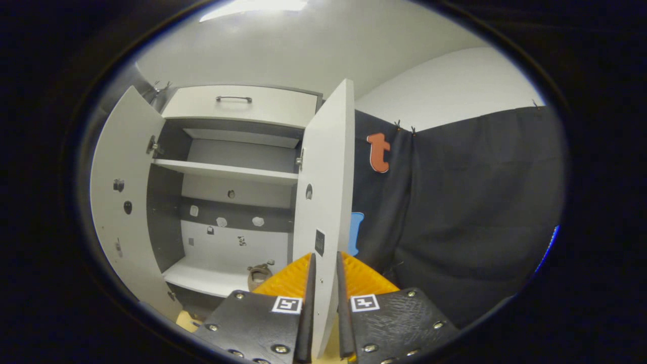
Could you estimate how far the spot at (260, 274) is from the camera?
22.5 inches
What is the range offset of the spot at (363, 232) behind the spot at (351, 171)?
24.9 inches
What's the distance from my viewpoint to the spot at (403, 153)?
40.1 inches
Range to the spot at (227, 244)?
22.9 inches
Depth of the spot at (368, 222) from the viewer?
33.0 inches
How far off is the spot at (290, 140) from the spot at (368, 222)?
24.1 inches
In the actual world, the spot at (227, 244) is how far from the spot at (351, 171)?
26.7 inches
